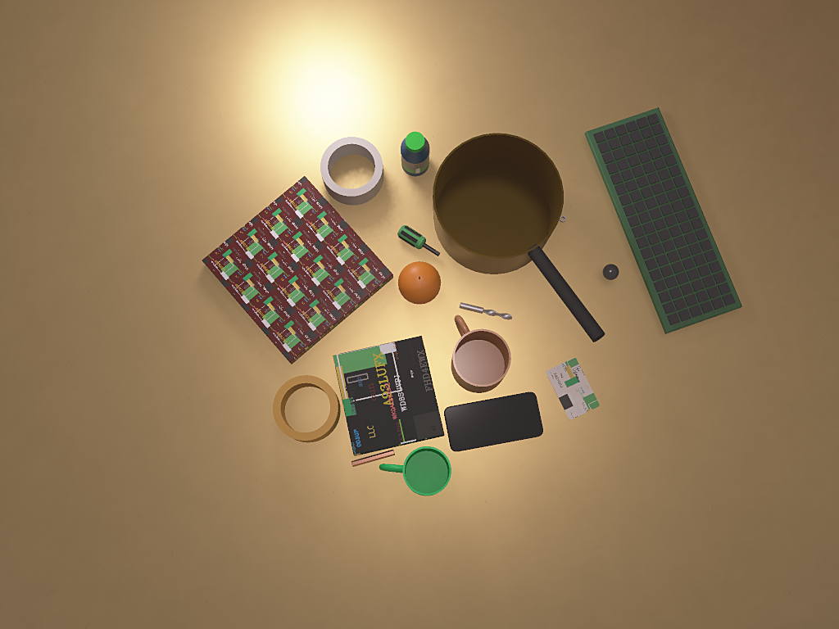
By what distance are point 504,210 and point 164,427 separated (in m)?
0.65

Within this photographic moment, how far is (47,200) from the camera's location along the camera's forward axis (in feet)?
5.31

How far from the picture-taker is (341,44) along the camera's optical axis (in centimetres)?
167.1

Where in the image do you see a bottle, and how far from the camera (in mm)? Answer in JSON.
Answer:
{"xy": [414, 154], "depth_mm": 1544}

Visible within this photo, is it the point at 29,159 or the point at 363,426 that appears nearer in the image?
the point at 363,426

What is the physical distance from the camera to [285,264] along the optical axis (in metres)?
1.57

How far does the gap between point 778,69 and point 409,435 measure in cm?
87.6

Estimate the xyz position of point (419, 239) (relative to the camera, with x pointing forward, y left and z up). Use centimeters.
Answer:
(158.3, 0.1, 12.0)

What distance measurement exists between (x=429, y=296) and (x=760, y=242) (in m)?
0.55

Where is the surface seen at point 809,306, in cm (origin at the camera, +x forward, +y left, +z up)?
(158.5, -62.8, 1.3)

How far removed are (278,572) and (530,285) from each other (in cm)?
59.7

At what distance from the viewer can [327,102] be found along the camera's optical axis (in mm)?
1651

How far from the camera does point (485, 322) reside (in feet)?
5.18

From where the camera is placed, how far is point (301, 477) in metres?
1.53

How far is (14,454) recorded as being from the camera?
1540 millimetres

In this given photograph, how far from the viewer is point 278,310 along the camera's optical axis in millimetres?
1558

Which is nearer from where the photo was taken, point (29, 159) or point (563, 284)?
point (563, 284)
